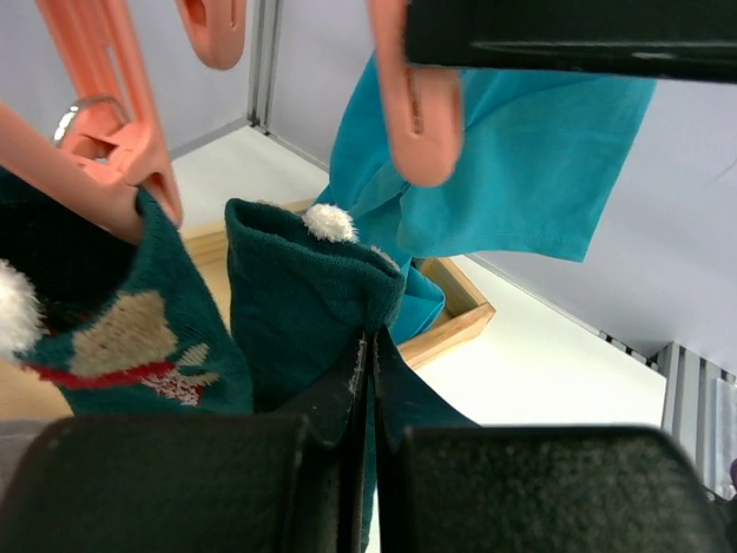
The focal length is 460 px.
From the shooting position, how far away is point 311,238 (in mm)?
152

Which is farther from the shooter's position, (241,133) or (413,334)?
(241,133)

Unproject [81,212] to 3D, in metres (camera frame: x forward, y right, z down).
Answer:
(0.075, -0.047, -0.010)

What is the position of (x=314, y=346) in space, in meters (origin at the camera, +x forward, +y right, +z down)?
(0.160, -0.019, 0.024)

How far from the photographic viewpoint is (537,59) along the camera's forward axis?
0.080 meters

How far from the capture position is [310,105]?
0.722 metres

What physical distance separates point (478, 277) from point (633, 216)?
0.206 metres

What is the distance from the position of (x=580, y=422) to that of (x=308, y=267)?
0.482m

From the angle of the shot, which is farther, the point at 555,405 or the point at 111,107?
the point at 555,405

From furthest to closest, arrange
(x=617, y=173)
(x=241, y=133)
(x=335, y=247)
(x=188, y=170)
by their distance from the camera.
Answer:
(x=241, y=133), (x=188, y=170), (x=617, y=173), (x=335, y=247)

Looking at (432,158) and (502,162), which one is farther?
(502,162)

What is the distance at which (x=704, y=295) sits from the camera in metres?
0.582

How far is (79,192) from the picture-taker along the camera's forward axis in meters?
0.071

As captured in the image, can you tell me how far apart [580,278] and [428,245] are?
0.408 meters

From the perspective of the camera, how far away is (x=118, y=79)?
7.6 centimetres

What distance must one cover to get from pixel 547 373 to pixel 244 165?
49.3cm

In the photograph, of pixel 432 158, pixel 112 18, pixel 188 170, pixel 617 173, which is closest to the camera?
pixel 112 18

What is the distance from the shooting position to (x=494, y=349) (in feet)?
1.813

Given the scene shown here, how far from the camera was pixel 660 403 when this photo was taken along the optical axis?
22.15 inches

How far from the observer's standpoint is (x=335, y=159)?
1.809 feet

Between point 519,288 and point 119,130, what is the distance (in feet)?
2.055

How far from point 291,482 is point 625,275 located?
0.680 metres

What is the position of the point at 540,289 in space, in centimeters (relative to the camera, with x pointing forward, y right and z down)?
(67.9, 25.4, 1.9)
